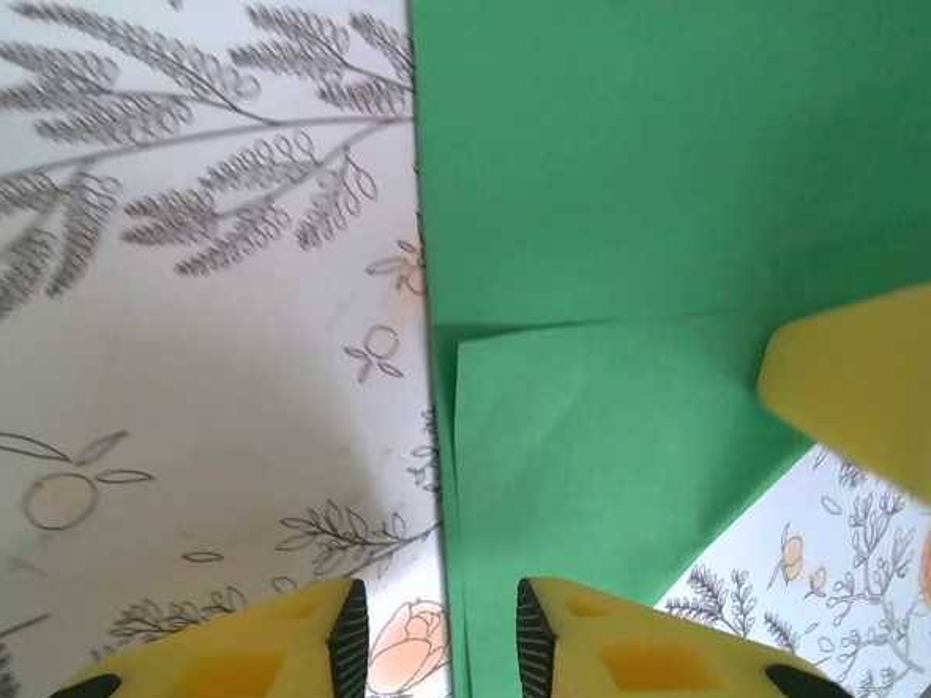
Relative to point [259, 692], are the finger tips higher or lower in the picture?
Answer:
Higher
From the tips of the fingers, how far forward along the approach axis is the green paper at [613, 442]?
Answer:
4.0 cm
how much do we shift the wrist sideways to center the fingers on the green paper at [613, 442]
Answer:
Right by 3.6 cm
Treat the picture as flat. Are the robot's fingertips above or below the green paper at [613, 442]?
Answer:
Below
